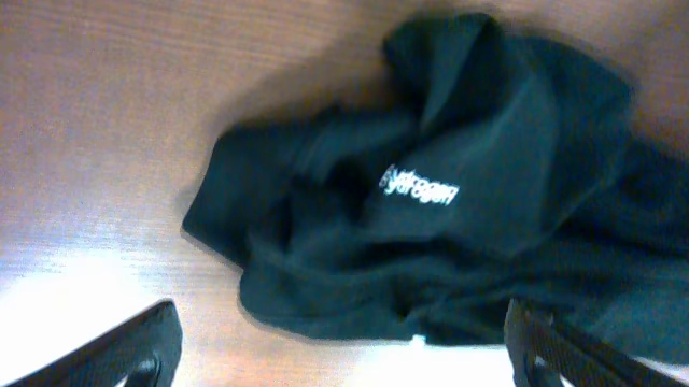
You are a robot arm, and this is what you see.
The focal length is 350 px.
point column 314, row 25 distance from viewpoint: 22.0 cm
point column 209, row 255 camera distance: 25.2 cm
depth to point column 303, row 146: 20.5 cm
point column 314, row 25 to point column 303, row 146 dist: 8.1 cm
point column 431, row 154 distance to camera: 18.7 cm
est. distance point column 185, row 15 to point column 209, row 255: 15.9 cm
viewer distance to point column 395, row 134: 19.6 cm
measured distance point column 431, row 154 to point column 438, row 36: 6.5 cm
